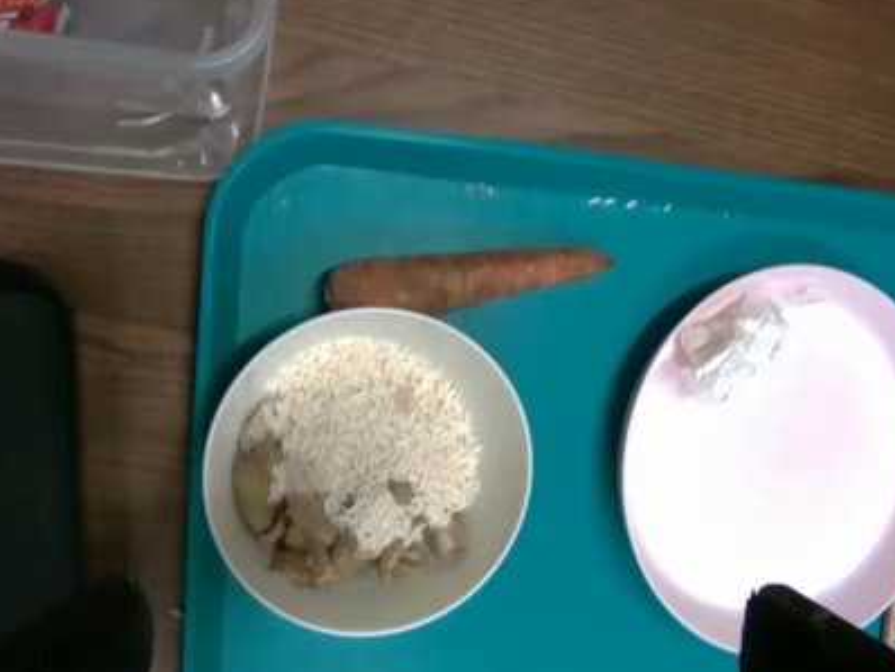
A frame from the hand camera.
In gripper terms, how much left/right and up/down until the tool tip points at the tray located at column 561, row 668 (inches)? A rough figure will do.
Answer: right 2; down 8
Compute the distance along the gripper's forward axis from the finger tips to the tray. In inches, please. A rough figure will do.
Answer: 7
Please find the distance between the pink plate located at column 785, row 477 and the gripper's fingertips. In inches, please. A rough figure will do.
Answer: 12
Is the bowl located at column 365, row 607 beyond where the jaws end up after a 2.2 inches advance along their pointing direction? (yes/no)
Answer: yes
Left or right of the claw is the bowl located at column 365, row 607?
Answer: left
